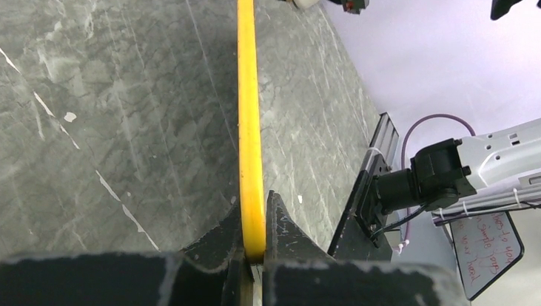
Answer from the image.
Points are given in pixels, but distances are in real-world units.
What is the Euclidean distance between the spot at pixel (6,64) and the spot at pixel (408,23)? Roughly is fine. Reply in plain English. The spot at pixel (408,23) lies at a distance from the spot at pixel (6,64) of about 26 inches.
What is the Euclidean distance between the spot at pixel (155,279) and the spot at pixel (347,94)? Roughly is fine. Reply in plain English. The spot at pixel (347,94) lies at a distance from the spot at pixel (155,279) of about 24 inches.
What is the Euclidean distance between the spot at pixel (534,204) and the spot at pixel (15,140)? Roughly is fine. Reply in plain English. The spot at pixel (15,140) lies at a distance from the spot at pixel (534,204) of about 35 inches.
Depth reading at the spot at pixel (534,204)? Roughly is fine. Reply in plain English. Along the camera's viewing axis, the spot at pixel (534,204) is 27 inches out.
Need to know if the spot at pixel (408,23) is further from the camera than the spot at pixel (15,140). yes
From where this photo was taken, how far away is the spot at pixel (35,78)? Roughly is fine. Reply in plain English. The camera depth at the spot at pixel (35,78) is 8 inches.
